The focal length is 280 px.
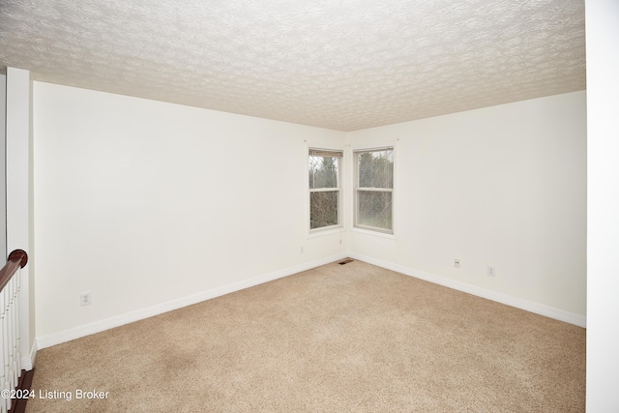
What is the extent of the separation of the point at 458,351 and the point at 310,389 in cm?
137

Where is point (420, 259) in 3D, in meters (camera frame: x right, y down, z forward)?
(1.70, 0.82, 4.29)

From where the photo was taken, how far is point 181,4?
1419 mm

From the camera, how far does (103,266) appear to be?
2883mm

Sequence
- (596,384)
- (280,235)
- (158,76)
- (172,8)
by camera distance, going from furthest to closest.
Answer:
(280,235), (158,76), (172,8), (596,384)

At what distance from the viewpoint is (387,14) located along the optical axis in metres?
1.53

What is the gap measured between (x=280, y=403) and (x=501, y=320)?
8.26 feet

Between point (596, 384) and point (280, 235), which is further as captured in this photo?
point (280, 235)

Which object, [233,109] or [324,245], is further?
[324,245]

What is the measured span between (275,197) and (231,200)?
0.73 m

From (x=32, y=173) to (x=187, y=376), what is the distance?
219cm

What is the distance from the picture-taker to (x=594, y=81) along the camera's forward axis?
1011 mm

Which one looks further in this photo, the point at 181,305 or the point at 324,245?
the point at 324,245

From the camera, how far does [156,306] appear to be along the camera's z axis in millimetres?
3211

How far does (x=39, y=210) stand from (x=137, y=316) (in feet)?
4.64

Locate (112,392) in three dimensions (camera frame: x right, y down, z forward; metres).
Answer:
(-1.42, 1.34, 2.02)

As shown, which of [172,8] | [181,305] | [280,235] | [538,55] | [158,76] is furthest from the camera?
[280,235]

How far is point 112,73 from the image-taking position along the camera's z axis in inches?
91.3

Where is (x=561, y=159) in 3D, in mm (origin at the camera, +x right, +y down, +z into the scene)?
(2690, -506, 2984)

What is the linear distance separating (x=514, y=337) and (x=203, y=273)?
346 centimetres

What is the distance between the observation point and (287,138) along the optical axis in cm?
440

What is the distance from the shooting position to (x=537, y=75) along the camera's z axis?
2.43 meters

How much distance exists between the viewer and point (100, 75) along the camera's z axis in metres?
2.38
